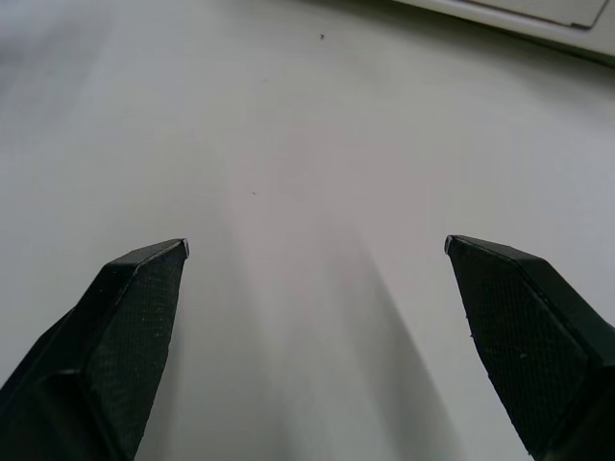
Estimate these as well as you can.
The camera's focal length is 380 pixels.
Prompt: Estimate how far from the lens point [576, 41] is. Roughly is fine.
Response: About 20 centimeters.

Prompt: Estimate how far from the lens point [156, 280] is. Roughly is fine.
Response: About 8 centimeters.

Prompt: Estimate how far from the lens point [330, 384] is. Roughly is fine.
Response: About 11 centimeters.

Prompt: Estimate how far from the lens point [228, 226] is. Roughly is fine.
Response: About 15 centimeters.

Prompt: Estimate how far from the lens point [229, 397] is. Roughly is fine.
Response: About 11 centimeters.

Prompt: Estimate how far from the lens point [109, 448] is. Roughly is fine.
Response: About 6 centimeters.

